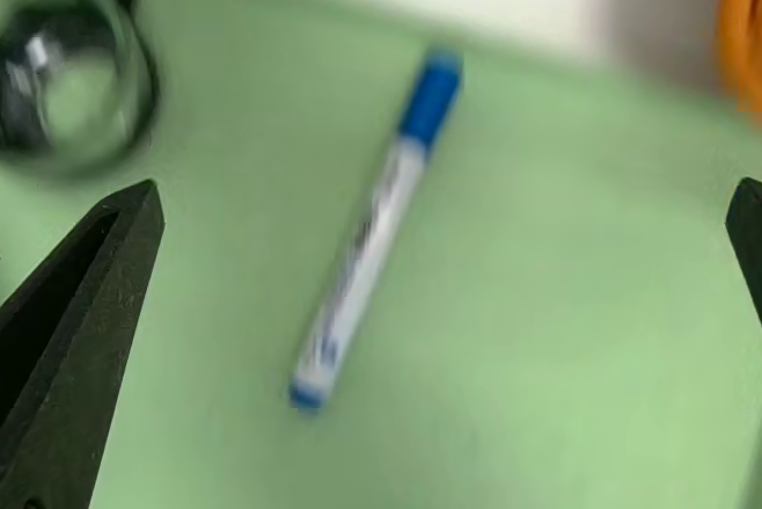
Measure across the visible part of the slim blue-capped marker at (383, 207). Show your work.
Real size ≈ 15.6 cm
Edge pixels: (299, 408), (449, 51)
Size in the image = √((449 − 299)² + (408 − 51)²) = 387 px
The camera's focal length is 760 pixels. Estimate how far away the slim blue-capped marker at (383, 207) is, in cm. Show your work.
Distance from the camera = focal length × real size / size in the image = 760 × 15.6 / 387 = 30.6 cm
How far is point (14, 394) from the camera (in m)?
0.09
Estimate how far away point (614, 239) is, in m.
0.31
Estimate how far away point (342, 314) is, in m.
0.29
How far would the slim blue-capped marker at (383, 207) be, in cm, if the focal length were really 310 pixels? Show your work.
Distance from the camera = focal length × real size / size in the image = 310 × 15.6 / 387 = 12.5 cm
